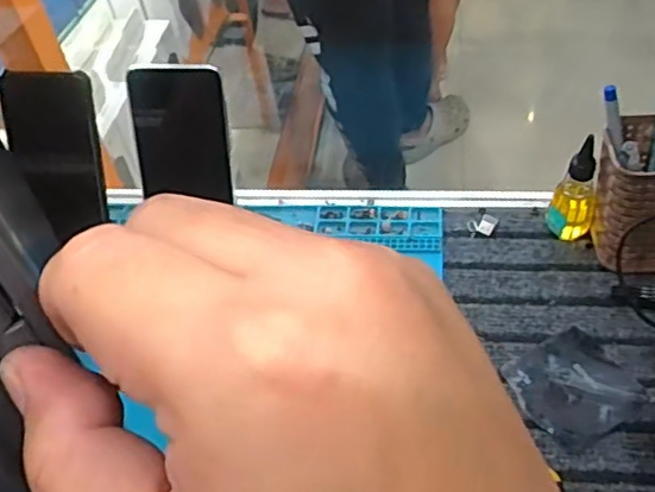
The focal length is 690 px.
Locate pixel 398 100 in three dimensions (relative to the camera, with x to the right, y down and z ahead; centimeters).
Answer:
(14.8, -30.3, 140.3)

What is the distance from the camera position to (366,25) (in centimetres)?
125.4

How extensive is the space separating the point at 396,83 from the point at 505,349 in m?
0.952

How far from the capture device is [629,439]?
45.4cm

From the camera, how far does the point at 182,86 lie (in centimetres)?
54.8

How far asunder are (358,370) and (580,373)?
41.6cm

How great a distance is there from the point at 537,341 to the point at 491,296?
5.4cm

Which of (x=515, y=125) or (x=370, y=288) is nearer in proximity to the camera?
(x=370, y=288)

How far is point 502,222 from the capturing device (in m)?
0.592

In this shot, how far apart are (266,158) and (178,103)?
2.942ft

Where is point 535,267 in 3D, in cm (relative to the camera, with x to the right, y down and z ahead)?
(17.4, 1.8, 56.3)

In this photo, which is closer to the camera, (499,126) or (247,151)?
(247,151)

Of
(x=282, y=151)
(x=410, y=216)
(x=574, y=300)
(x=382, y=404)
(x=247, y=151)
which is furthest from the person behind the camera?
(x=282, y=151)

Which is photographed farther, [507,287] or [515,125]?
[515,125]

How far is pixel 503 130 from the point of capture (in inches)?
75.99

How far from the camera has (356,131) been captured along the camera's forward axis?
1.402m

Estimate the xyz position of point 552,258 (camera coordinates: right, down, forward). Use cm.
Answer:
(18.9, 1.1, 56.7)

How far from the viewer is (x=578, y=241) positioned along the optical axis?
0.574m

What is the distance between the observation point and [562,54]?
199.8 cm

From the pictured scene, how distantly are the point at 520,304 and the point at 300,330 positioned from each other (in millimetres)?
452

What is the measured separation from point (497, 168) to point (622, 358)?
1320mm

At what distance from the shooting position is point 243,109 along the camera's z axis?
55.25 inches

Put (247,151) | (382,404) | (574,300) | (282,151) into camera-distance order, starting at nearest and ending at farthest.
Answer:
(382,404) → (574,300) → (247,151) → (282,151)
